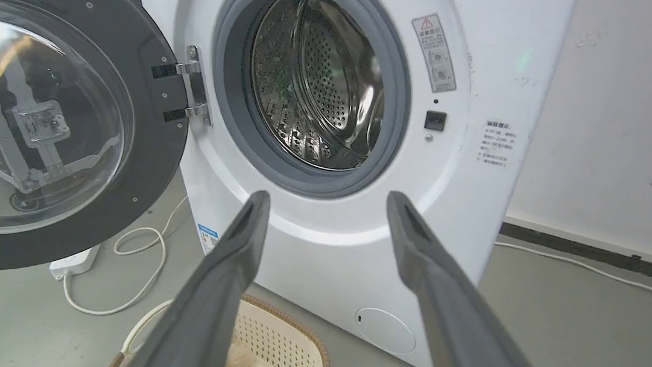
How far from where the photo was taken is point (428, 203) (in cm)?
38.1

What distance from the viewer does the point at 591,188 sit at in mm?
726

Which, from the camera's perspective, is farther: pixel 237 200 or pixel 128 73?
pixel 237 200

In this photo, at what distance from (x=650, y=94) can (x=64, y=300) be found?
4.618 ft

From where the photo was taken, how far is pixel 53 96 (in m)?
0.383

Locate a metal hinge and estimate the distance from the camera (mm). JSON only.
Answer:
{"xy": [195, 86], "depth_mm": 518}

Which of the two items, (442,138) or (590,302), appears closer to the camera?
(442,138)

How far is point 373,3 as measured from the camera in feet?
1.068

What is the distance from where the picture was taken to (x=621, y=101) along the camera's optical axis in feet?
2.056

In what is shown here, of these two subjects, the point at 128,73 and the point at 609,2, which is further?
the point at 609,2

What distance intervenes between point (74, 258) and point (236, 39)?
75.9 cm

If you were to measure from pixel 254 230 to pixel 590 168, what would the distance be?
910 millimetres

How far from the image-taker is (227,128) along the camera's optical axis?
54.0 cm

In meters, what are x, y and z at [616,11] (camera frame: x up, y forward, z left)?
(0.347, 0.569, -0.584)

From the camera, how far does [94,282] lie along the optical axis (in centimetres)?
73.8

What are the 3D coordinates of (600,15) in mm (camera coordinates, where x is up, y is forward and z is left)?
(345, 585, -563)

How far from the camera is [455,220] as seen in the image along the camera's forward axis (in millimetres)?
367

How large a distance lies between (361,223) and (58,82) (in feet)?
1.547
